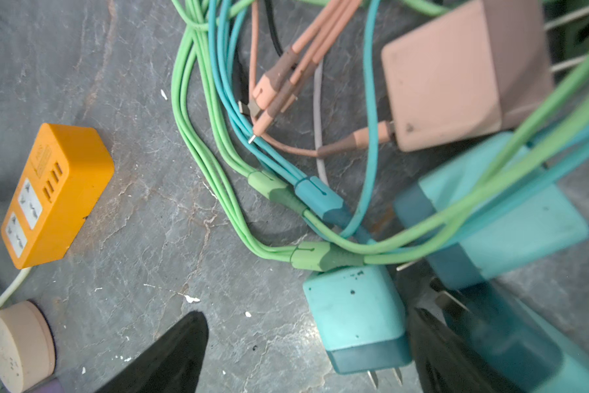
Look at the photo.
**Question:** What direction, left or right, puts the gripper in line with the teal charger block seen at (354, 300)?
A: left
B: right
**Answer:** B

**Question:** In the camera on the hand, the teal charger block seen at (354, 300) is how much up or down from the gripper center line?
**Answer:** 0.2 inches up.

